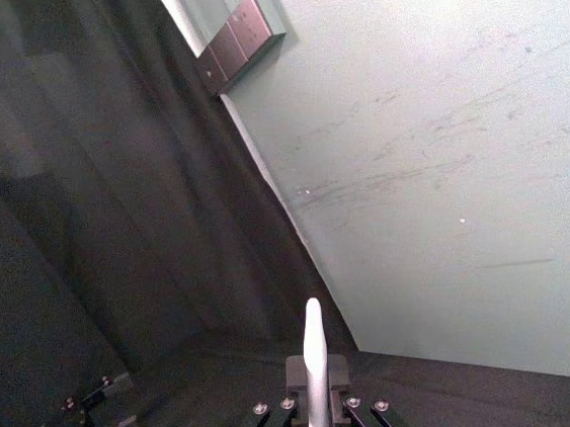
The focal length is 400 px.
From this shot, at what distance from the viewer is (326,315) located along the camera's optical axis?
1007mm

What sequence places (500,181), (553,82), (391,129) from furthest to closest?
(391,129) → (500,181) → (553,82)

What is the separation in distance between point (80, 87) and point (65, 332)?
0.502 meters

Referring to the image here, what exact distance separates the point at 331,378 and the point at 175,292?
0.819m

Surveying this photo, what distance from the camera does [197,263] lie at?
0.923 m

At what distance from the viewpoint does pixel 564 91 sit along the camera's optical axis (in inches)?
18.96

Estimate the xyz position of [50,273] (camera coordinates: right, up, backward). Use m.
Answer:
(-0.467, -0.120, -0.791)

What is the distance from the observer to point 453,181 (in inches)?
25.35

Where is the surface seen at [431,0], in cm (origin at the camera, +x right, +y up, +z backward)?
(19.9, 28.8, -53.6)

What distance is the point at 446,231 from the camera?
70.1cm

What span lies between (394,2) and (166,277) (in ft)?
2.283

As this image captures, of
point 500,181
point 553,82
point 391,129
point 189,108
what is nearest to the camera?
point 553,82

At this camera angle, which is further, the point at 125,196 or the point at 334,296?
the point at 334,296

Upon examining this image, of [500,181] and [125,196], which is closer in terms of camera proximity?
[500,181]

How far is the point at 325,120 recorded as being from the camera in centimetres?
76.5

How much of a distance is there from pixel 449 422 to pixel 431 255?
0.426 meters

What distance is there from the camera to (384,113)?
0.670m

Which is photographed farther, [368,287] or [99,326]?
[368,287]

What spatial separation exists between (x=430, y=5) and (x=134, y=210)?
68.0 centimetres

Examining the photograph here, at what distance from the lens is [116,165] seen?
0.856m

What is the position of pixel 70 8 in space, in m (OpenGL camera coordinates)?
(-0.441, 0.421, -0.821)

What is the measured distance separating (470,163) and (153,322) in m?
0.711

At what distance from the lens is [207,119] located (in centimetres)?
90.9
